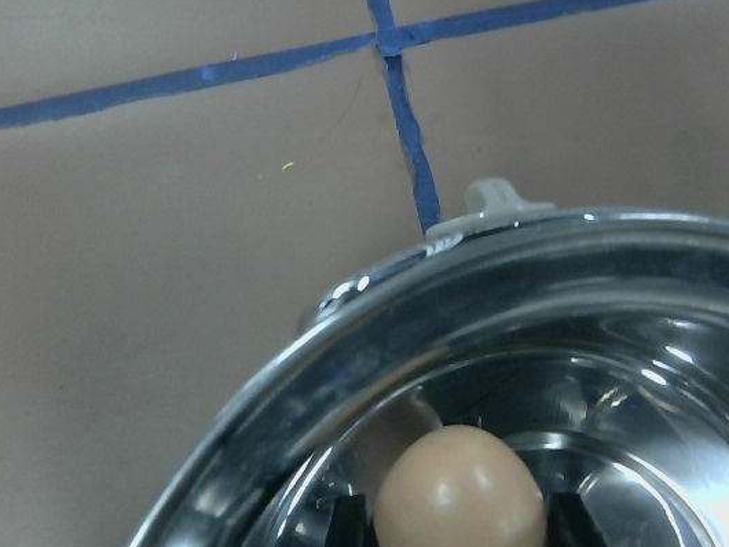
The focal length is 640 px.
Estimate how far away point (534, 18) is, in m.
0.280
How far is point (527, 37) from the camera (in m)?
0.279
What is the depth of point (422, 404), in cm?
17.9
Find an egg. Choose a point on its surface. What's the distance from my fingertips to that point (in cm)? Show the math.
Where the fingertips would meet: at (455, 534), depth ≈ 16.0 cm
Egg: at (460, 517), depth ≈ 13.3 cm
Ahead = object depth - fingertip depth = 13.3 - 16.0 = -2.7 cm
Right of the fingertips ≈ -0.1 cm
Down from the fingertips ≈ -1.4 cm
Distance = √(ahead² + right² + down²) = √((-2.7)² + (-0.1)² + (-1.4)²) = 3.0 cm
